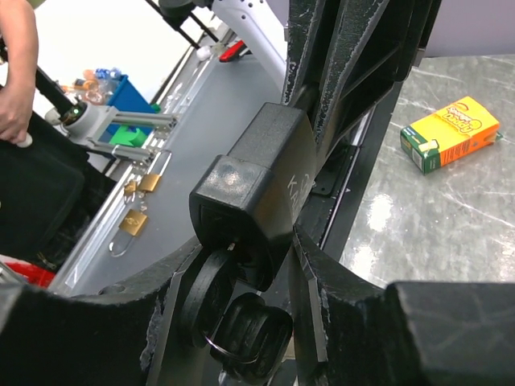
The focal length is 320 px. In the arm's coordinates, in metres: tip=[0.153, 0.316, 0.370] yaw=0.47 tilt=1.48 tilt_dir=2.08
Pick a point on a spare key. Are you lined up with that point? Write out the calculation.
Spare key: pixel (253, 338)
Spot straight below the gripper: (364, 344)
Error right in the image ≈ 0.017 m (as if seen from straight overhead; perspective puts the point's pixel left of the landing spot)
Error up in the image ≈ -0.052 m
Image right, in the arm's axes = (cos(yaw), sin(yaw)) = (cos(0.47), sin(0.47)) = (0.892, 0.453)
Image up, in the arm's axes = (-sin(yaw), cos(yaw)) = (-0.453, 0.892)
Move = error right × image right + error up × image up = 0.017 × (0.892, 0.453) + (-0.052) × (-0.453, 0.892) = (0.039, -0.039) m
Goal = tip + move = (0.153, 0.316) + (0.039, -0.039) = (0.192, 0.277) m
Distance to move = √(0.039² + (-0.039)²) = 0.055 m
Lined up (within 0.02 m)? 0.055 ≥ 0.02, so no
